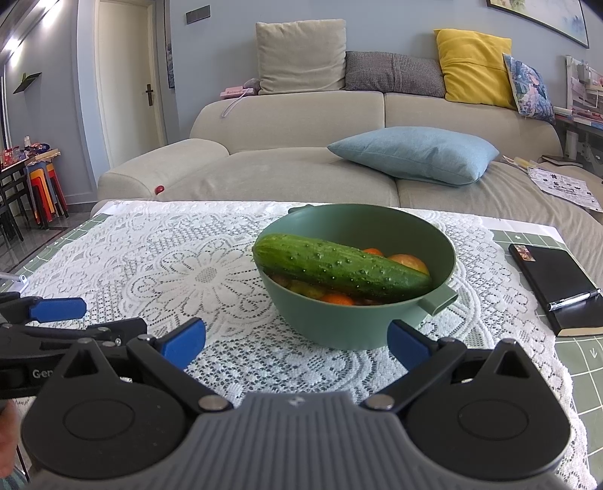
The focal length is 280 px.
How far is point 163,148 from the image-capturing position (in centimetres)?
108.8

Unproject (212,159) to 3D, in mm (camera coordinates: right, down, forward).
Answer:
(-373, -417, 1164)

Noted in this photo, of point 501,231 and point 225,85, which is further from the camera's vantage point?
point 225,85

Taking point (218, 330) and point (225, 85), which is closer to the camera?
point (218, 330)

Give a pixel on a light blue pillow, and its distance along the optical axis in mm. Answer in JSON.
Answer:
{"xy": [415, 155], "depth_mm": 650}

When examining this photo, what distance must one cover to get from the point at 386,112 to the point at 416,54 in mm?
425

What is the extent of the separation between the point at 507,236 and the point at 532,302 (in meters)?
0.201

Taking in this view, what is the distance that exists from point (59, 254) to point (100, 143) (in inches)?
80.67

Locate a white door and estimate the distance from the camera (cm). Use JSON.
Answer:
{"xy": [124, 83], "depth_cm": 199.0}

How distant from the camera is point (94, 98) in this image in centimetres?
165.7

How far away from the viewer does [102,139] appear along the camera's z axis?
187.5cm

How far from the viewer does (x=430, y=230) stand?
287mm

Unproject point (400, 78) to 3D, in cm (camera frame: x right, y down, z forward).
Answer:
(47.5, -80.3, 105.4)

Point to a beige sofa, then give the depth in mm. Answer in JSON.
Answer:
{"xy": [302, 158], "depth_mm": 881}

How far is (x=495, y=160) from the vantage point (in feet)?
3.131

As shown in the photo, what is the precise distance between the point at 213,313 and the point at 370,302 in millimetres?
179

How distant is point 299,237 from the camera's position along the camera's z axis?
23.6cm

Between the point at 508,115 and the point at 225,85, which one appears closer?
the point at 508,115

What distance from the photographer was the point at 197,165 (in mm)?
1065

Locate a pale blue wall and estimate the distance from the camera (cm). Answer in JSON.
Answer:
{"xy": [226, 45], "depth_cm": 124.5}

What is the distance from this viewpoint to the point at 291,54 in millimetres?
1125
